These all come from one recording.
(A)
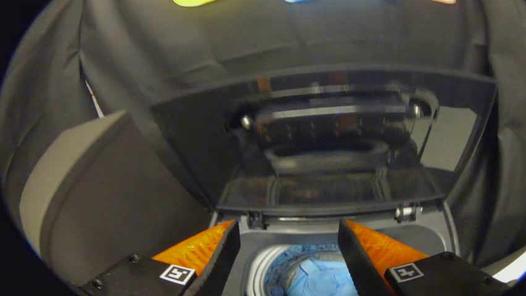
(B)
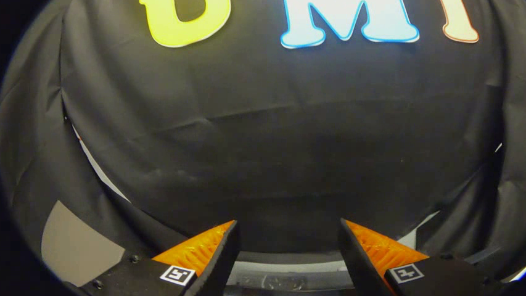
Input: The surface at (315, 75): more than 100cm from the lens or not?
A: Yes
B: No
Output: B
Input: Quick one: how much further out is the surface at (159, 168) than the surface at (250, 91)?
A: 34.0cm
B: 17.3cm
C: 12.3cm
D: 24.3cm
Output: B
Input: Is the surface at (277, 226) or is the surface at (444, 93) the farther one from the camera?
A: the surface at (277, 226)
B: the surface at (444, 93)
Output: A
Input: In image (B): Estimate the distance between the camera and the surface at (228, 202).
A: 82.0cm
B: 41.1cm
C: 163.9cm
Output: A
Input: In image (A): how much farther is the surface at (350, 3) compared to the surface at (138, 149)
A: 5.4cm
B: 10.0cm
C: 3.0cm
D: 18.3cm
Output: D
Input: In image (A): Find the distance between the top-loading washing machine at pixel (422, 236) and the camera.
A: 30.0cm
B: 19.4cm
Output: B
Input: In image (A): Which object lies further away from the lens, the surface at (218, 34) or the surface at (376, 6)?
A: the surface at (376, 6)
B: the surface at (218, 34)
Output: B
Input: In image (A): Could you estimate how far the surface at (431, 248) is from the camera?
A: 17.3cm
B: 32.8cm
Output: A
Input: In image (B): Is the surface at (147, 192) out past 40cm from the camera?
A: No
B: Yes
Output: B
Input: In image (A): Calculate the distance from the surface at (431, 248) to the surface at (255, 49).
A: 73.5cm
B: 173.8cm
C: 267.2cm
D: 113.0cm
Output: A
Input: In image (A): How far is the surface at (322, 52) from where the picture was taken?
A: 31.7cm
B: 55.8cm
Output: B
